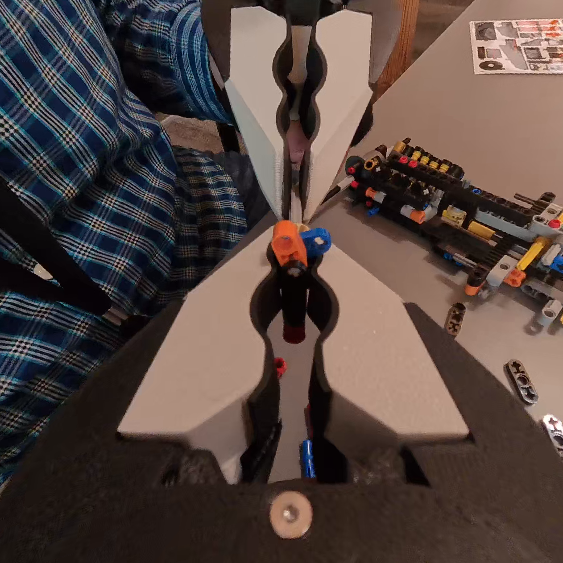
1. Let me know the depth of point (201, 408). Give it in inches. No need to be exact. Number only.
3
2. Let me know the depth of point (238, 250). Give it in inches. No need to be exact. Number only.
11
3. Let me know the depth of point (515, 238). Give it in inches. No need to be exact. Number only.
9
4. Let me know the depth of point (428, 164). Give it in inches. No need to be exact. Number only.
10
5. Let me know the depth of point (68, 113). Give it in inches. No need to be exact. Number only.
8
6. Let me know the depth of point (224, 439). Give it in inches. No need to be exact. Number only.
3
